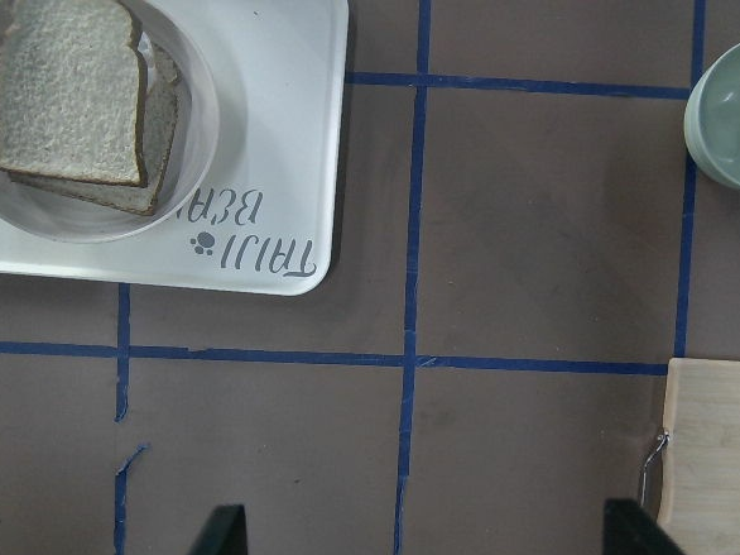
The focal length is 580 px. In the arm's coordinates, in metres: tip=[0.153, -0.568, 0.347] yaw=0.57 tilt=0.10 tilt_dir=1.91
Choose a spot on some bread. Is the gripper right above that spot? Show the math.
Bread: pixel (70, 66)
Going straight down, the gripper lands at: (384, 371)
Error right in the image ≈ -0.226 m
Error up in the image ≈ 0.236 m
Image right, in the arm's axes = (cos(yaw), sin(yaw)) = (cos(0.57), sin(0.57)) = (0.842, 0.540)
Image up, in the arm's axes = (-sin(yaw), cos(yaw)) = (-0.540, 0.842)
Move = error right · image right + error up · image up = -0.226 · (0.842, 0.540) + 0.236 · (-0.540, 0.842) = (-0.318, 0.077) m
Goal = tip + move = (0.153, -0.568) + (-0.318, 0.077) = (-0.165, -0.491) m
Length of the move = √((-0.318)² + 0.077²) = 0.327 m
Lined up (within 0.02 m)? 0.327 ≥ 0.02, so no
